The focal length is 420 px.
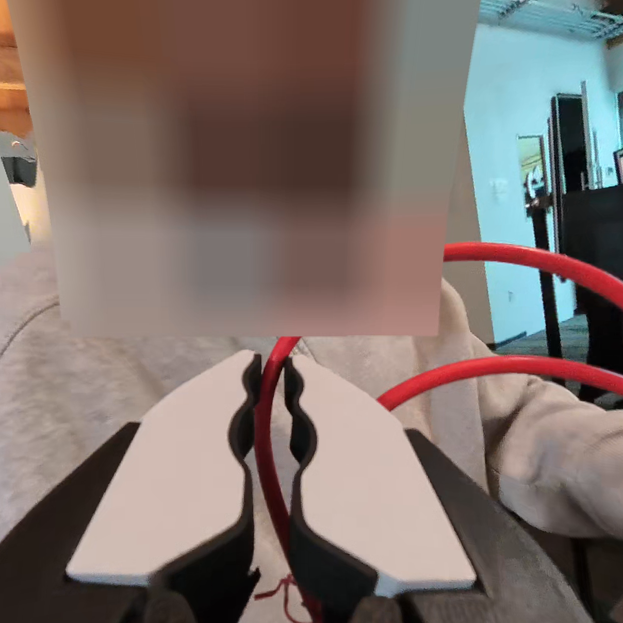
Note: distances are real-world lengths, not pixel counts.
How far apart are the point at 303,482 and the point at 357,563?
18 mm

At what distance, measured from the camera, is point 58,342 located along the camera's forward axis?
0.661ft

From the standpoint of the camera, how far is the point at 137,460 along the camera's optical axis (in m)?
0.078

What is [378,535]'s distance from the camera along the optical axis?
0.219 ft

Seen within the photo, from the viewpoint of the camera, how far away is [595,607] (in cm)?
101.7

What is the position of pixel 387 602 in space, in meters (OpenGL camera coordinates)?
(0.011, -0.043, -0.056)

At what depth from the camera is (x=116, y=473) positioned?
2.93 inches

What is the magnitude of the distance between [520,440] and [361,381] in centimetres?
19.3

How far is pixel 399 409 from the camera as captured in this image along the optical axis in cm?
32.4

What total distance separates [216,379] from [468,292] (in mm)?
4274

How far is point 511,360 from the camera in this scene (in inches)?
5.85

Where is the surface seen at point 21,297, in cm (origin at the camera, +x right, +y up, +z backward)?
(-15.2, 0.5, -20.9)

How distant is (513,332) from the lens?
4493 mm

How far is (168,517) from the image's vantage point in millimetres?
66

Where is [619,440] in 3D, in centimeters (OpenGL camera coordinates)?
(23.4, -10.4, -32.9)
